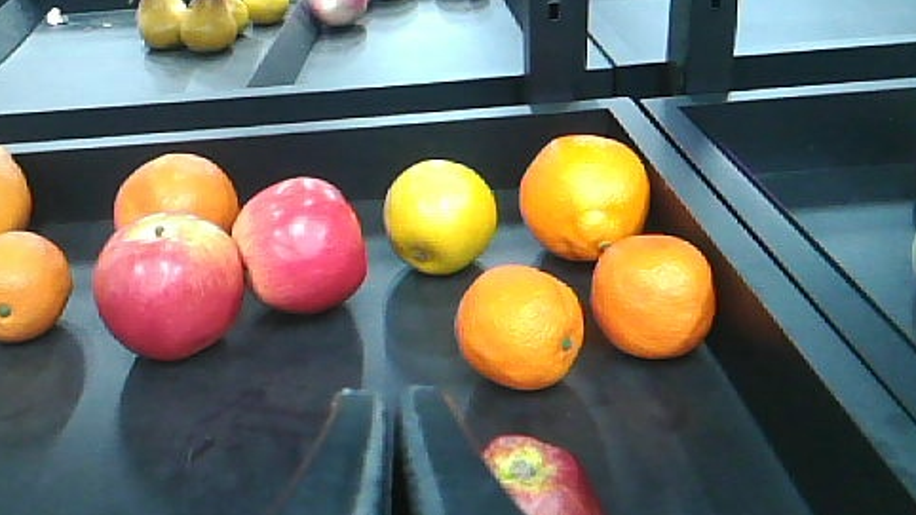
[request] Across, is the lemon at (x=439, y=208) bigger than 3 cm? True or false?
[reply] true
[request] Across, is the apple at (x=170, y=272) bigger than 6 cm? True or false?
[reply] true
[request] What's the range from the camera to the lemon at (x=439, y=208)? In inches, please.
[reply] 26.2 in
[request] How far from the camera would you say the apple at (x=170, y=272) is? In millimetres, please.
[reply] 591 mm
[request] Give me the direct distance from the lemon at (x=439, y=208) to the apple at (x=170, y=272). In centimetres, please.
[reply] 19.3 cm
